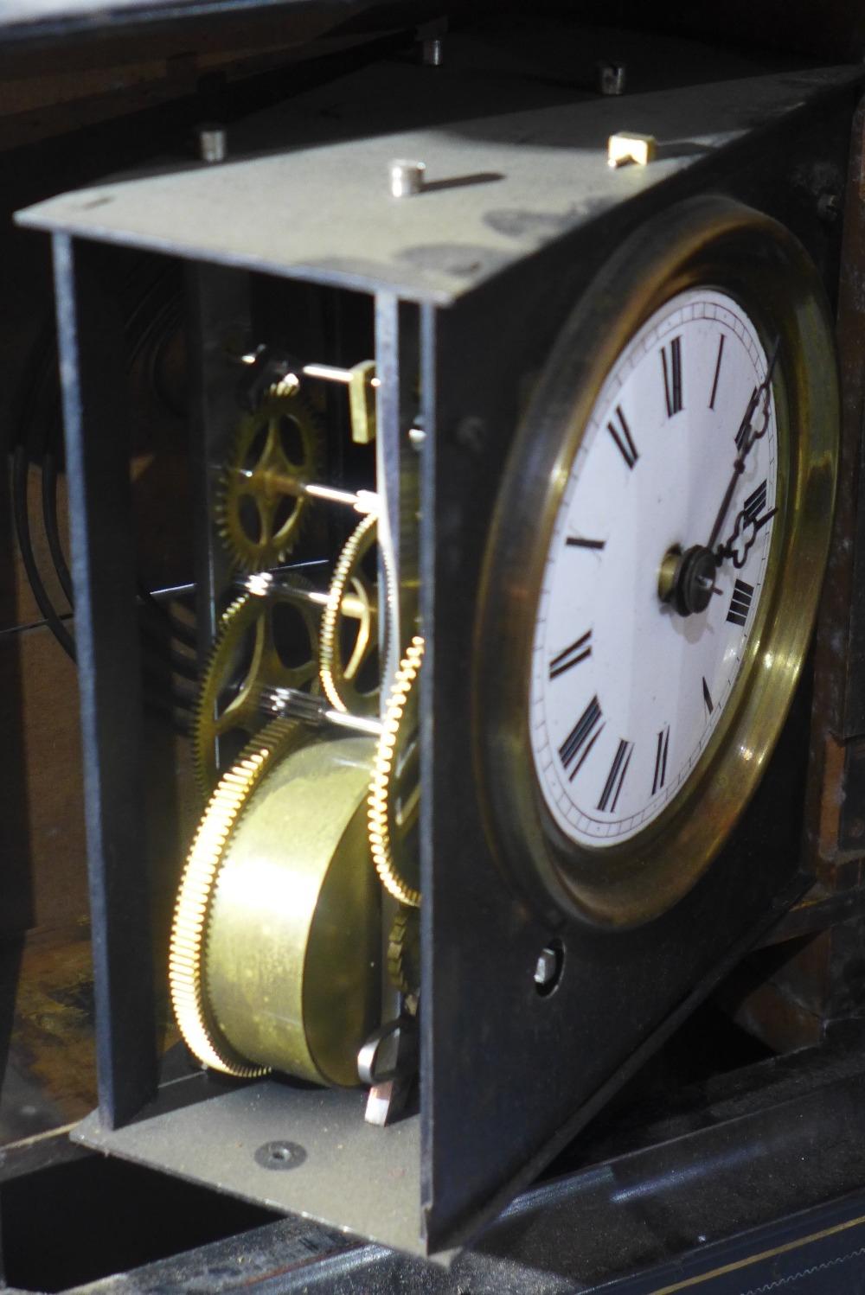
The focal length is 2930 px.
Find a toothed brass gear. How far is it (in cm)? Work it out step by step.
Position in the image: (202, 899)
Endpoints: (195, 1055), (275, 720)
Size in the image = √((275 - 195)² + (1055 - 720)²) = 344 px
Real size ≈ 6.6 cm
Depth = focal length · real size / size in the image = 2930 · 6.6 / 344 = 56.2 cm
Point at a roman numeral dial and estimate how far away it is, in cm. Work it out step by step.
Position in the image: (623, 556)
Endpoints: (596, 863), (708, 288)
Size in the image = √((708 - 596)² + (863 - 288)²) = 586 px
Real size ≈ 11.3 cm
Depth = focal length · real size / size in the image = 2930 · 11.3 / 586 = 56.5 cm
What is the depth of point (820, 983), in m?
0.705
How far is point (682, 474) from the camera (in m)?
0.564
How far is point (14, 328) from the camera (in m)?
0.640
